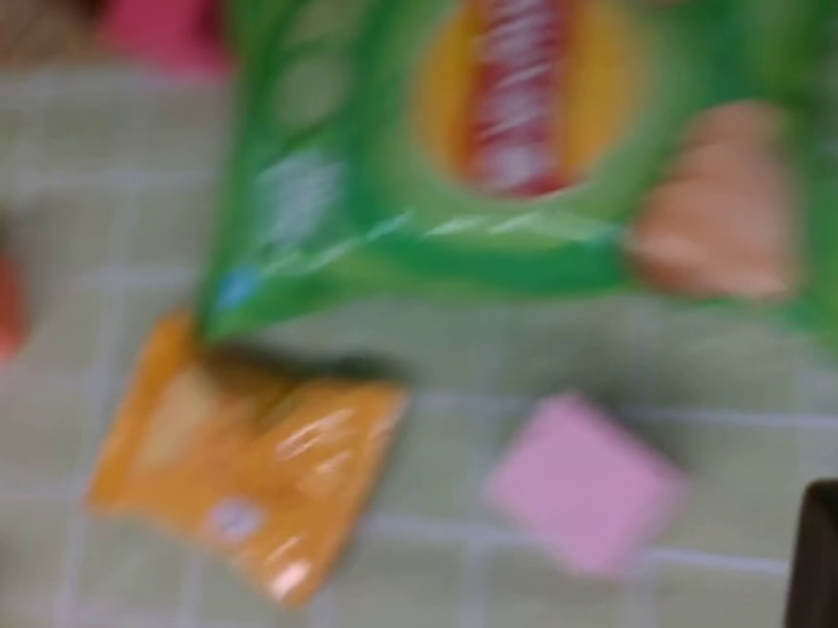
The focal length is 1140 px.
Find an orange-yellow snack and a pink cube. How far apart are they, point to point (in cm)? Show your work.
Orange-yellow snack: pixel (256, 460), depth ~ 35.6 cm
Pink cube: pixel (583, 485), depth ~ 30.5 cm
Gap across the image ~ 9.4 cm
Depth gap = 35.6 - 30.5 = 5.1 cm
Straight-line distance = sqrt(gap across the image**2 + depth gap**2) = sqrt(9.4**2 + 5.1**2) = 10.7 cm
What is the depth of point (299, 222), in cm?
34.8
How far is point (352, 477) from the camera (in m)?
0.354
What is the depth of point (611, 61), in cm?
31.2
